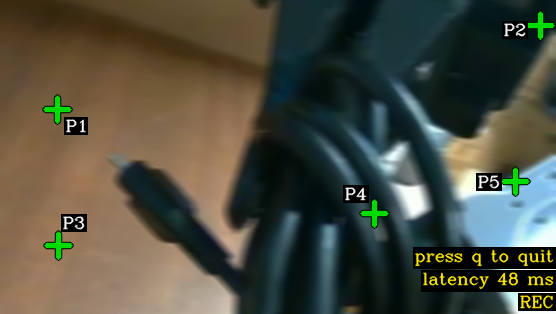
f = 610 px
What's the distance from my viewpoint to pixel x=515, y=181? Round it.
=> I'd estimate 15 inches.
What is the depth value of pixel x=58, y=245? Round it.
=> Roughly 19 inches from the viewpoint.
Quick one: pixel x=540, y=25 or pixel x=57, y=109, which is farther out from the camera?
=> It would be pixel x=57, y=109.
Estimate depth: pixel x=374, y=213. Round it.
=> The depth is 5 inches.
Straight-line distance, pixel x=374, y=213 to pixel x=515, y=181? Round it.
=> 12 inches or so.
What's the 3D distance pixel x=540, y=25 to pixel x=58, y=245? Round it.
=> Close to 17 inches.
